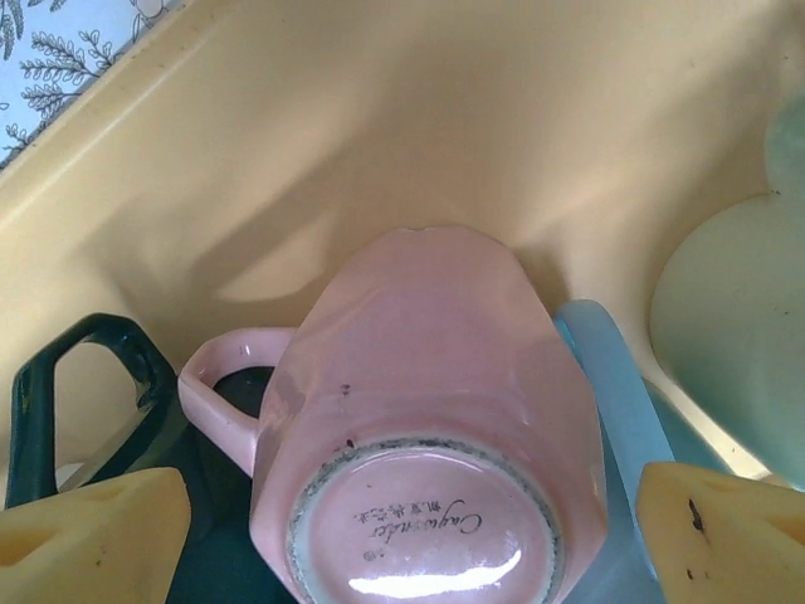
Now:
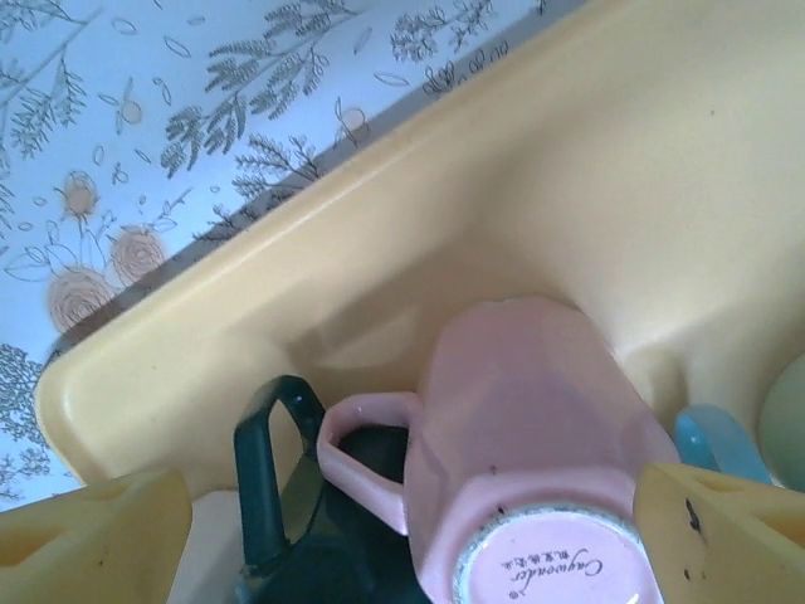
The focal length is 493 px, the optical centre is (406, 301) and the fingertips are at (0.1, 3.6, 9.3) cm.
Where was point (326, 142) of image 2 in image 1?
[123, 36]
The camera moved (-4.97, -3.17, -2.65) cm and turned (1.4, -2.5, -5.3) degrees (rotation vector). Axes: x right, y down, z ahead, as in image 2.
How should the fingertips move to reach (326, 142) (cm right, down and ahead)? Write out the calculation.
Match in image 1: (123, 36)
Lens distortion: small
With the camera's turn undone = (123, 36) rotated by (-1.4, 2.5, 5.3) degrees = (178, 34)
Parallax in x = 178 - 326 = -148 px
Pixels from centre = 178 - 406 = -228 px
Depth = (focal length * move right - pixels from centre * move ahead) / parallax = (493 * (-4.97) - (-228) * (-2.65)) / (-148) = (-2450.21 - 604.2) / (-148) = -3054.41 / (-148) = 20.6 cm
Right of the camera = (x - centre x) * depth / focal length = (326 - 406) * 20.6 / 493 = -3.3 cm
Down from the camera = (y - centre y) * depth / focal length = (142 - 301) * 20.6 / 493 = -6.6 cm
From the fingertips = (right, down, depth) - fingertips = (-3.3, -6.6, 20.6) - (0.1, 3.6, 9.3) = (-3.4, -10.2, 11.3) cm
Between the fingers? no
